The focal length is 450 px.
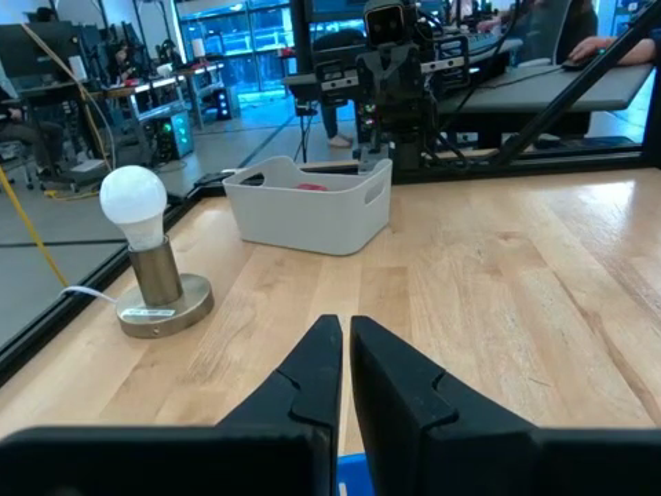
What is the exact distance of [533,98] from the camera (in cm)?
94.8

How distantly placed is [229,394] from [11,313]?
2.286 m

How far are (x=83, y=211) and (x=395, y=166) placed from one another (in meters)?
3.346

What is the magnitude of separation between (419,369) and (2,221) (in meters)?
4.270

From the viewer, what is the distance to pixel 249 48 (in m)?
4.560

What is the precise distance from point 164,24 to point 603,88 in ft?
15.027

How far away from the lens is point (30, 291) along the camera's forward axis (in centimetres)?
226.6

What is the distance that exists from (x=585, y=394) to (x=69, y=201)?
415.5 centimetres

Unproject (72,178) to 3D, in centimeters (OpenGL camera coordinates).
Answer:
(-225.9, 60.9, -374.6)

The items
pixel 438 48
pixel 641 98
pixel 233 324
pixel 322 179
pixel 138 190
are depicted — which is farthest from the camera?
pixel 641 98

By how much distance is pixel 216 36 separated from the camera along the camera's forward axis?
176.99 inches

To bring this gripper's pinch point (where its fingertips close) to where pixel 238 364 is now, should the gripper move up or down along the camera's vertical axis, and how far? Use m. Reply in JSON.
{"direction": "down", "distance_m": 0.079}

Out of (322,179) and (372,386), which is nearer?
(372,386)

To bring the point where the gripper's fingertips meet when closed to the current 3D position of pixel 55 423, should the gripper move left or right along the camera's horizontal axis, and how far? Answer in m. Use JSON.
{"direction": "left", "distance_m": 0.216}

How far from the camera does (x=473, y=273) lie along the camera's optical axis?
1.552 feet

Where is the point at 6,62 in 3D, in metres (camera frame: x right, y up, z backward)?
(-2.440, 1.397, -3.181)

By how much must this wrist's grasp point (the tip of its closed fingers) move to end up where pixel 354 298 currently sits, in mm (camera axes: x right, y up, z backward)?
(21, -31, -343)

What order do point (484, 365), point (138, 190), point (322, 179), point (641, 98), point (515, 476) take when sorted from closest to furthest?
point (515, 476) → point (484, 365) → point (138, 190) → point (322, 179) → point (641, 98)

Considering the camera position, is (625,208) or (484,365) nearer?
(484,365)

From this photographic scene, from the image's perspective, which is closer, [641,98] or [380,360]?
[380,360]

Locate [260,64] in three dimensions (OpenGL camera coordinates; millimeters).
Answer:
(-730, 1921, -4627)

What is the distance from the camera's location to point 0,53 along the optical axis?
3.155 metres

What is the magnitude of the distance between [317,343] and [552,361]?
0.318 m

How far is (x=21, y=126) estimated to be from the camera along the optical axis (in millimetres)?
3445

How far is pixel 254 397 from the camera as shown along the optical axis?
0.066 metres

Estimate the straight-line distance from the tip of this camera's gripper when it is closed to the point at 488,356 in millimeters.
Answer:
285

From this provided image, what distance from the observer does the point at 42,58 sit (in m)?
3.329
